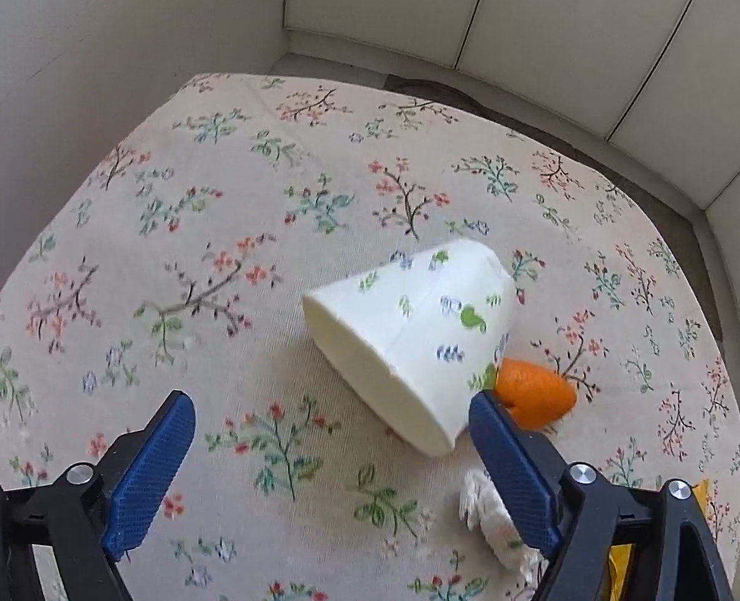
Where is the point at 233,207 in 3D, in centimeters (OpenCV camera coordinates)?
(-7.8, -5.4, 20.5)

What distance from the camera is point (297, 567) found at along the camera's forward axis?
0.432 feet

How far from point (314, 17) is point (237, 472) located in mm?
875

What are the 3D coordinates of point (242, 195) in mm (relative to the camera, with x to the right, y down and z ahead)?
(-74, -62, 210)

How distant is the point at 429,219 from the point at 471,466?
137mm

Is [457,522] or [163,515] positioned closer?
[163,515]

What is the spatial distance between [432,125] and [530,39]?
59.6cm

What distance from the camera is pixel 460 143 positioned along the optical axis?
0.847 ft

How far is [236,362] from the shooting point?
0.168m

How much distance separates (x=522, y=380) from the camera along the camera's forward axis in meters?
0.170

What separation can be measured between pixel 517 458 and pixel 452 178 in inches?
7.77

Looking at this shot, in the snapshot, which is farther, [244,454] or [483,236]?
[483,236]

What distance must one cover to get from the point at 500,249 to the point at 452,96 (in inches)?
28.34

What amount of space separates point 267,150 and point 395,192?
0.087 metres

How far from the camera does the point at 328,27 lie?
688 millimetres

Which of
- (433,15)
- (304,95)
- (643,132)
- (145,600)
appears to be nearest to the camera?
(145,600)

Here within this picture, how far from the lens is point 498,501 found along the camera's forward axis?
141mm

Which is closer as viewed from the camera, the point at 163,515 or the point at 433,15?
the point at 163,515

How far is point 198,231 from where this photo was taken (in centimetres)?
19.5

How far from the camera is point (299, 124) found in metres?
0.245

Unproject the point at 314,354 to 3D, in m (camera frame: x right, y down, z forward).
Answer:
(-0.026, 0.025, 0.176)

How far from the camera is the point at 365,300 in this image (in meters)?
0.148

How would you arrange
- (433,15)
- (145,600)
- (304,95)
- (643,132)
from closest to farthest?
(145,600)
(304,95)
(433,15)
(643,132)
